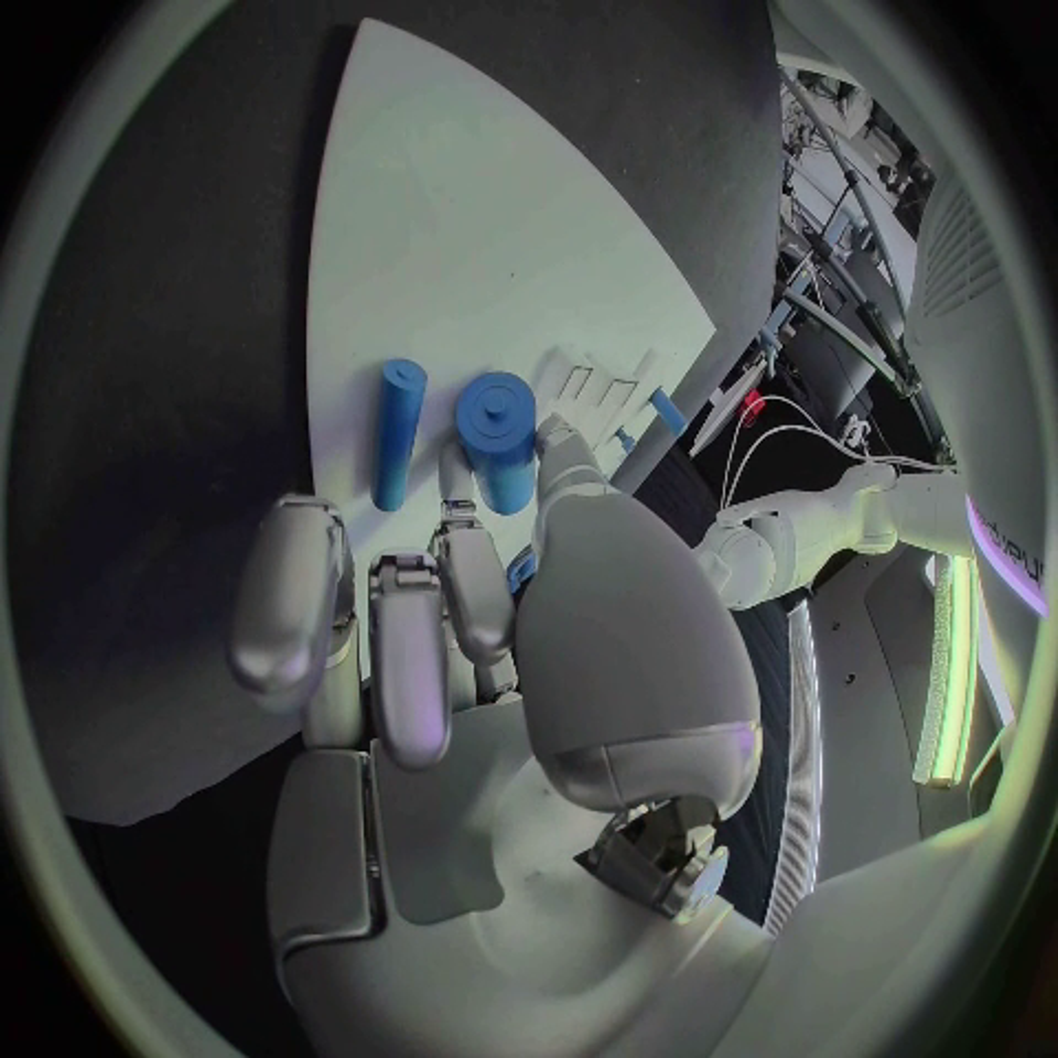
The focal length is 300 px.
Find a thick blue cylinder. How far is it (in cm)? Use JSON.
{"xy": [402, 391], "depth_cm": 8.0}
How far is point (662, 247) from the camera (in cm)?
12.9
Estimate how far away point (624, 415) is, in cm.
25.2
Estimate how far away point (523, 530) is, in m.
0.31
